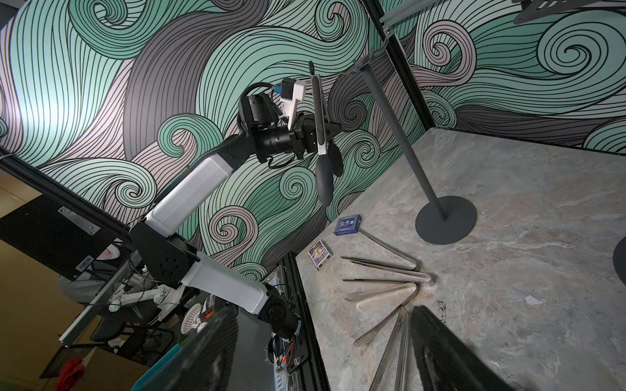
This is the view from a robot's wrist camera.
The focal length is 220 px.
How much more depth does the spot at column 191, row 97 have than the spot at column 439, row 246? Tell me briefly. The spot at column 191, row 97 sits 5.3 inches further back.
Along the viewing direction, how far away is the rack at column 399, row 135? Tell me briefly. 17.3 inches.
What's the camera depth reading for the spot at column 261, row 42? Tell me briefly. I'd say 26.1 inches.
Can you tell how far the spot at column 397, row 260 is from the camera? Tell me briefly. About 22.1 inches.
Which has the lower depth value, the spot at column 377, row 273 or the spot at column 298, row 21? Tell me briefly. Going with the spot at column 377, row 273.
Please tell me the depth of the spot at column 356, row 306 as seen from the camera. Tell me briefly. It's 21.6 inches away.
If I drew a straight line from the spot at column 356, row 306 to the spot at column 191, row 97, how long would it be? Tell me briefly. Around 28.2 inches.
